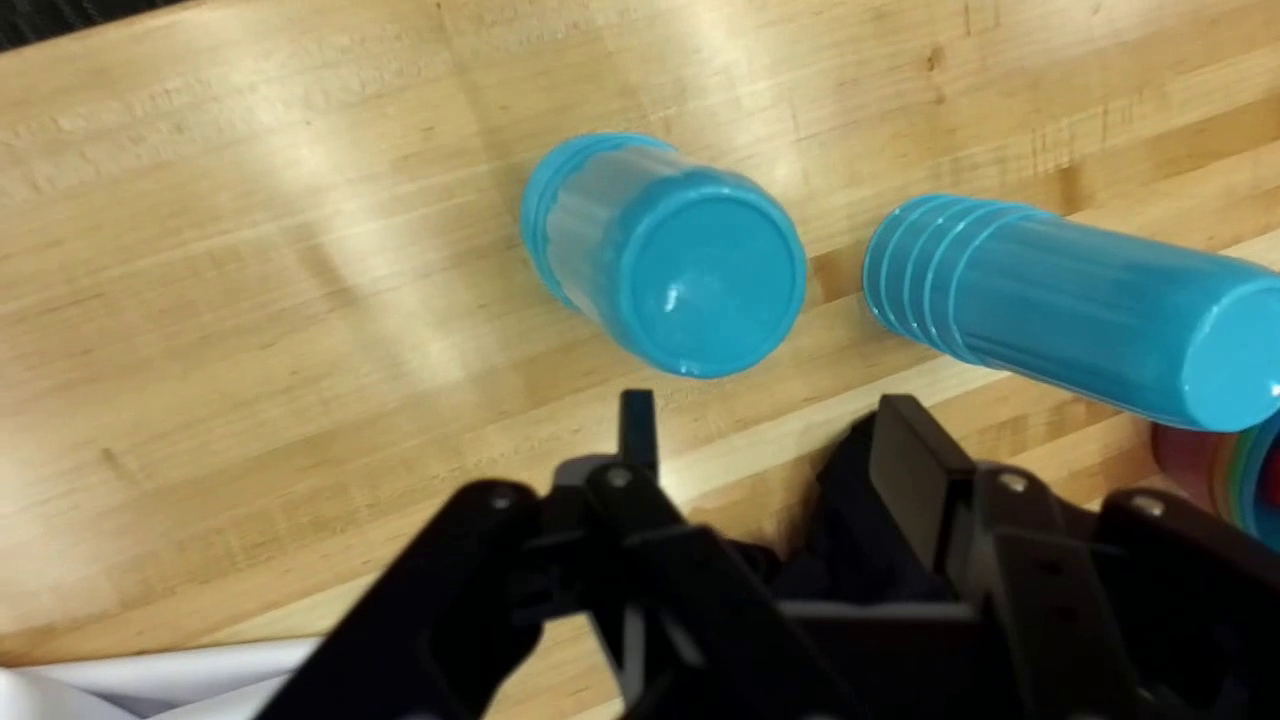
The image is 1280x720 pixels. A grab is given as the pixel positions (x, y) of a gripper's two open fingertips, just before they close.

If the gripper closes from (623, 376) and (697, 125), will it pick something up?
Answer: Yes

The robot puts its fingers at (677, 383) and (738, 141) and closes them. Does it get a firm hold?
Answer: Yes

